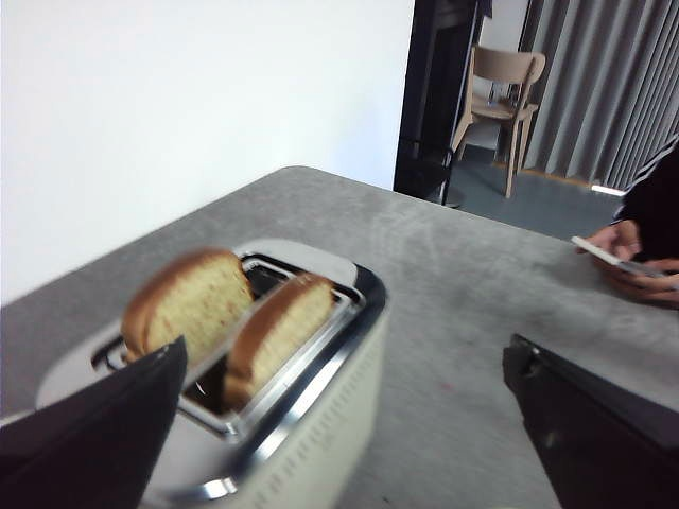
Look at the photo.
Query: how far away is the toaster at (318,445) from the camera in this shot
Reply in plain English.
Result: The toaster at (318,445) sits about 338 mm away.
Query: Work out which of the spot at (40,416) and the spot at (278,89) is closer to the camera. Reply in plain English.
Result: The spot at (40,416) is nearer.
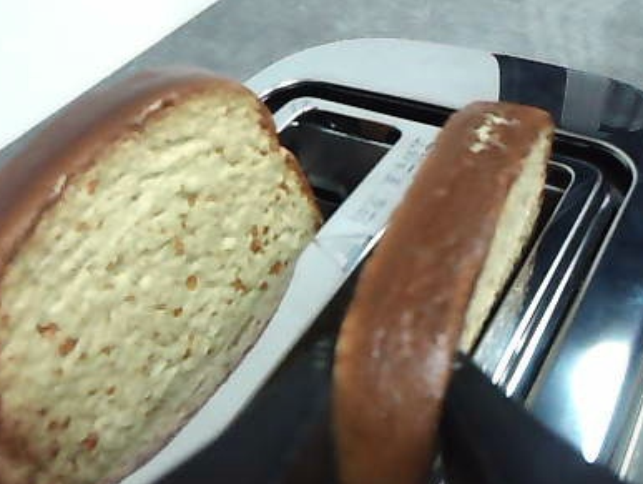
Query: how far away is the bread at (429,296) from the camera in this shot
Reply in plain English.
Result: The bread at (429,296) sits about 110 mm away.
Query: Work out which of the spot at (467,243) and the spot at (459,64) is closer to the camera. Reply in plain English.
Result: The spot at (467,243) is nearer.
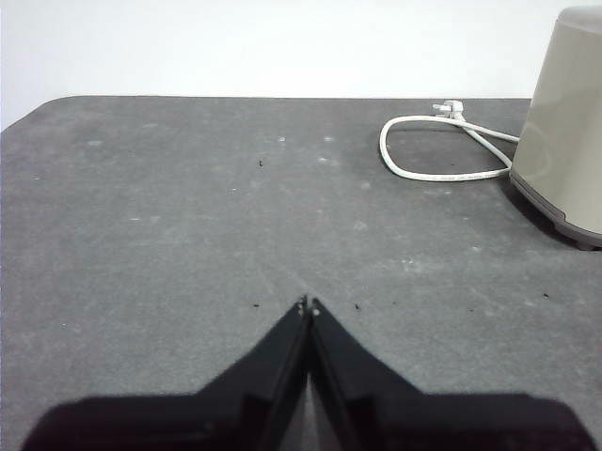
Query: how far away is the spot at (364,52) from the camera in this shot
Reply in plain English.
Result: The spot at (364,52) sits about 725 mm away.
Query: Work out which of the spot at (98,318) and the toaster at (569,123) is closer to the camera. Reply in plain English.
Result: The spot at (98,318) is nearer.
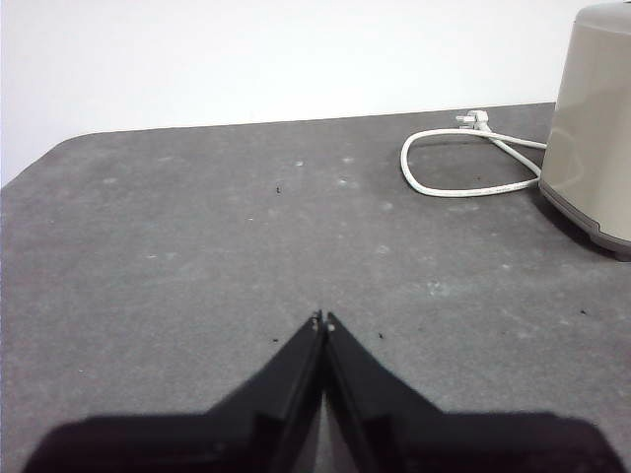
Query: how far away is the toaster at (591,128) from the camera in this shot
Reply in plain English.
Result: The toaster at (591,128) sits about 360 mm away.
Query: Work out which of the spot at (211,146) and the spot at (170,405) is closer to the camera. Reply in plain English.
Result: The spot at (170,405) is nearer.
